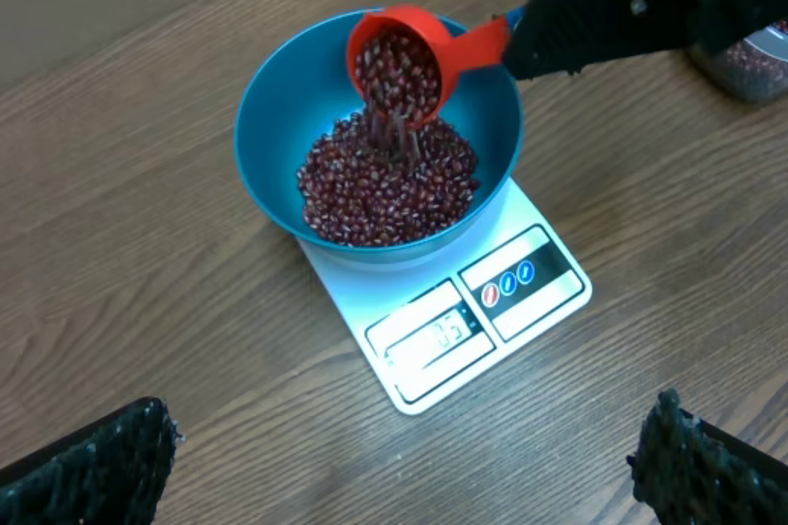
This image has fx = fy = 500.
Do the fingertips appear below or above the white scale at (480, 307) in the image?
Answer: In the image, the fingertips are below the white scale at (480, 307).
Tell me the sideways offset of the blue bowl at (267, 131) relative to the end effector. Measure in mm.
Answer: It comes to 93 millimetres left.
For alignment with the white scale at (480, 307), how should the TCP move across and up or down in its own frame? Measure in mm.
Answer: It's 44 millimetres right and 103 millimetres down in the gripper's frame.
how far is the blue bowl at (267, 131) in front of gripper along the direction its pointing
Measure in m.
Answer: 0.247 metres from the fingertips.
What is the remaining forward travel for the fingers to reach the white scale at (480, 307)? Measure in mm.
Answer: Roughly 206 millimetres ahead of the tips.
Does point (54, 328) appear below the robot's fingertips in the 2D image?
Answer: No.
